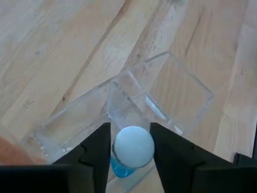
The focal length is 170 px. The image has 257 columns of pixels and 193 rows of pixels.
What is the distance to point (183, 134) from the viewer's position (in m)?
0.213

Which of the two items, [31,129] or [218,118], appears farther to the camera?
[218,118]

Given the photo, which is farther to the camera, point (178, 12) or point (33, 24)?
point (178, 12)

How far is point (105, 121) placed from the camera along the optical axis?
203mm

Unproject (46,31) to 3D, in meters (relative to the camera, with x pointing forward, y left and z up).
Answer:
(0.240, 0.118, 0.094)

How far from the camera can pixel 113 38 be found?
252mm

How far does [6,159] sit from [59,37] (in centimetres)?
16.8

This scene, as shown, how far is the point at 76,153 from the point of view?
0.065 metres

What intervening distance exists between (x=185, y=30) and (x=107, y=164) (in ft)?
0.836

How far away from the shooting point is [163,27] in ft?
0.896

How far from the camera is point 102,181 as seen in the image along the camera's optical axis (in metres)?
0.074

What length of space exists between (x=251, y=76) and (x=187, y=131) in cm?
13.4

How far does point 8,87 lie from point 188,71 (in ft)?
0.780

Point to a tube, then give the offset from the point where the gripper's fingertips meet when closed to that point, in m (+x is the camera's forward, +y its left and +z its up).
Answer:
(132, 150), offset (-0.021, -0.001, -0.007)

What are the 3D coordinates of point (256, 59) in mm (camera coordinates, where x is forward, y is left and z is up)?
(275, -190, 55)

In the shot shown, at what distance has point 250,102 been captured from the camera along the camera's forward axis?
0.803 feet

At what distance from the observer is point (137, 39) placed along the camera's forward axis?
25.7cm
